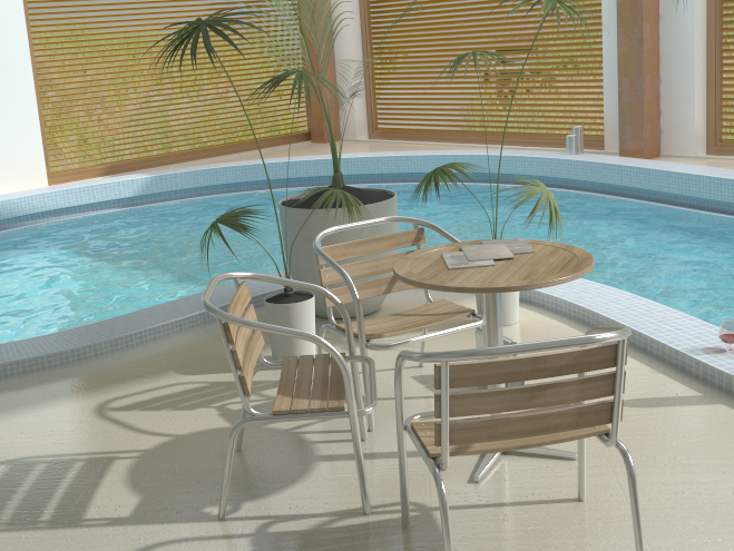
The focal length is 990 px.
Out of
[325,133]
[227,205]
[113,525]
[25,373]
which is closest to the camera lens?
[113,525]

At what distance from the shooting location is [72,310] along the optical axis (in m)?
7.01

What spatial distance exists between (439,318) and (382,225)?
4.16ft

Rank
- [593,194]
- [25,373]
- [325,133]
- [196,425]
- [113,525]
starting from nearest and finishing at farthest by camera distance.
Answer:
[113,525], [196,425], [25,373], [593,194], [325,133]

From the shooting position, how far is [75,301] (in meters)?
7.25

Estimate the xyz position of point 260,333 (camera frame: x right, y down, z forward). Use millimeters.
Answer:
(-402, 217, 3702)

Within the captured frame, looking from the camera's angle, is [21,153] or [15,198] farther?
[21,153]

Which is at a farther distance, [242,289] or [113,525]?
[242,289]

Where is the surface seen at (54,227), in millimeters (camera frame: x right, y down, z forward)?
(-3301, -504, 10276)

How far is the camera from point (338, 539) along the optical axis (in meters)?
3.14

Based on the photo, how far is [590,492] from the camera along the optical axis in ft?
11.0

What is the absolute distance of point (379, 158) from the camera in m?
11.4

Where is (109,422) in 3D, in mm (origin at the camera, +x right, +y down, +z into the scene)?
(-1100, 628, 4204)

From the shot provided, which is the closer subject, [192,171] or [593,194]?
[593,194]

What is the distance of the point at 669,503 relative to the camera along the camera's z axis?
3238 mm

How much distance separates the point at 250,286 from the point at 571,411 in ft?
11.3

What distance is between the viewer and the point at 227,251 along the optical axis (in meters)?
8.57

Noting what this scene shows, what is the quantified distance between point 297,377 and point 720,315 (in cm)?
331

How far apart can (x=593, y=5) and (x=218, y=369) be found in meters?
7.85

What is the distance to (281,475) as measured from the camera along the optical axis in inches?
142

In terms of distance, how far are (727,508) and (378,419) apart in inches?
55.2

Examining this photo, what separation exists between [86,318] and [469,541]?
4340 mm

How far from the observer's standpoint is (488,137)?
12.2 m
